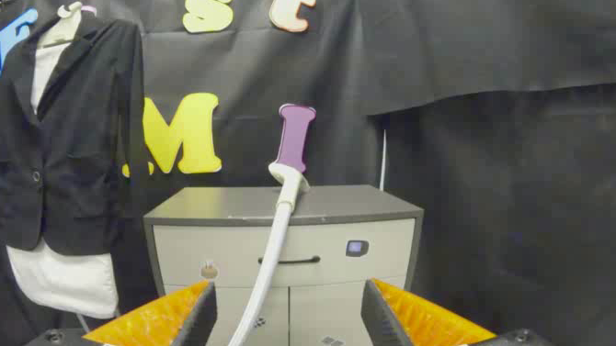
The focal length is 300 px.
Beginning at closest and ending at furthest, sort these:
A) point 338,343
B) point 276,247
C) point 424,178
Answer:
point 276,247, point 338,343, point 424,178

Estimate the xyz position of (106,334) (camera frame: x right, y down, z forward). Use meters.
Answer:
(-0.076, 0.072, 0.075)

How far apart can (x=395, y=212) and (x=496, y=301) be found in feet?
1.232

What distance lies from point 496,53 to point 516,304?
1.941 ft

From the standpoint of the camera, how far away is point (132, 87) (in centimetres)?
54.4

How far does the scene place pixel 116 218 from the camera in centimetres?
51.3

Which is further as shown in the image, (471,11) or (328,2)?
(328,2)

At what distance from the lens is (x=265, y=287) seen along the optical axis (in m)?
0.411

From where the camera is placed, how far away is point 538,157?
43.9 cm

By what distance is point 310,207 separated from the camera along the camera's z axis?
0.559 meters

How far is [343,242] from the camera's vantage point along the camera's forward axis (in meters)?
0.521

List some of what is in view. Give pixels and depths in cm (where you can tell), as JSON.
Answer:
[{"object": "hanger", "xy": [66, 20]}, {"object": "white shirt", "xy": [63, 281], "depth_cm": 42.8}, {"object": "black jacket", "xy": [66, 139], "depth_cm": 46.1}, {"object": "garment steamer", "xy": [292, 152], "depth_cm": 107.0}, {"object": "grey cabinet", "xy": [305, 314], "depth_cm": 54.4}, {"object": "white hose", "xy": [260, 286], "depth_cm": 41.0}]

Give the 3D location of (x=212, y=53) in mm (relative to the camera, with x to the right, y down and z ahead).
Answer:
(-344, -502, 962)

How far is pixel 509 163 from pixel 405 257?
31.5cm

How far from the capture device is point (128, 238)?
1.773 ft

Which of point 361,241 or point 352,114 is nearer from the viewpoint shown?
point 361,241

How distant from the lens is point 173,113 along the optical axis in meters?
0.945

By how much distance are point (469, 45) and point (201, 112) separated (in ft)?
2.815
